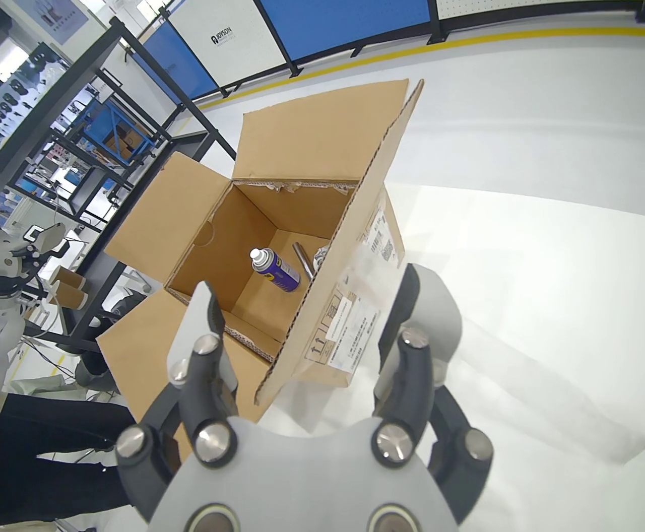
What's the camera's distance to the spot at pixel (417,422) (centimetres)?

Approximately 6.1cm.

What's the 3D distance the spot at pixel (417,422) to the spot at pixel (126,53) (centimetres)?

Roughly 436.1cm in a straight line.

How far does the camera sit from the spot at pixel (291,75) (centimetres)?

Around 243.5cm.

Which is closest to the camera between the spot at pixel (535,44) and the spot at pixel (57,287)?

Should be the spot at pixel (57,287).

Camera-to-spot at pixel (310,262) range (centimetres)?

The camera is 46.7cm from the spot at pixel (310,262).

Depth-wise, which is further back, the spot at pixel (526,451) or the spot at pixel (126,53)?

The more distant is the spot at pixel (126,53).

How far is the spot at pixel (310,262) to the spot at pixel (526,451) (centimetres)?

I'd say 38.2cm.

Kindly provide the distance between the spot at pixel (291,75) and the spot at pixel (535,44). Give it in centimetres.

Somewhere around 205.8cm.

